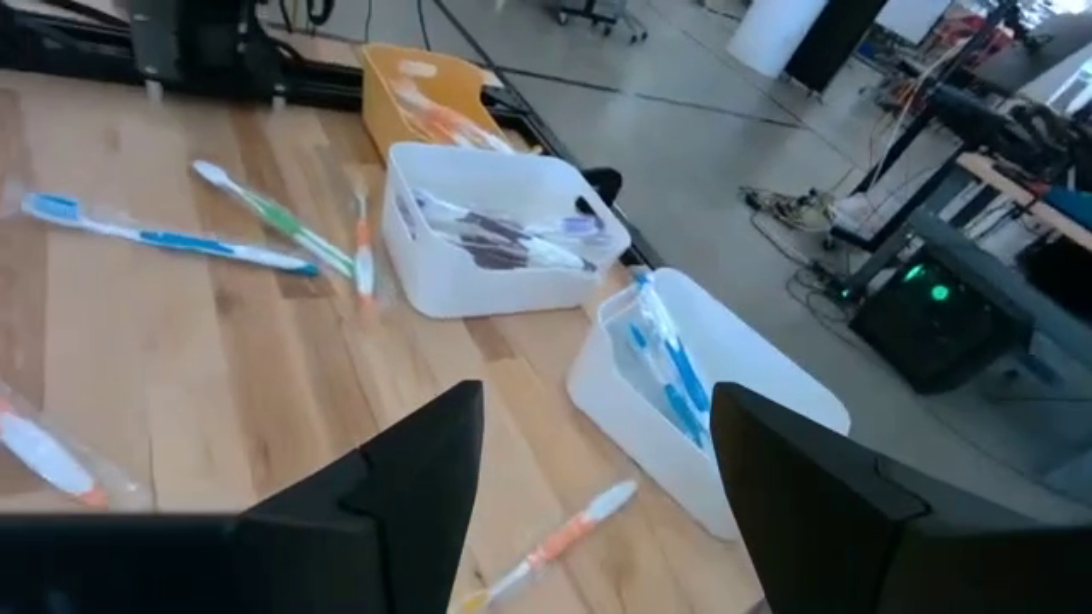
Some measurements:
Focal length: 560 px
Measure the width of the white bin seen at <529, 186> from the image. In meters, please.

Approximately 0.207 m.

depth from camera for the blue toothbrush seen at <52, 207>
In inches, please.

Approximately 14.5 in.

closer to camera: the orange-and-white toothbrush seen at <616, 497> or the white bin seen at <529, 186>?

The orange-and-white toothbrush.

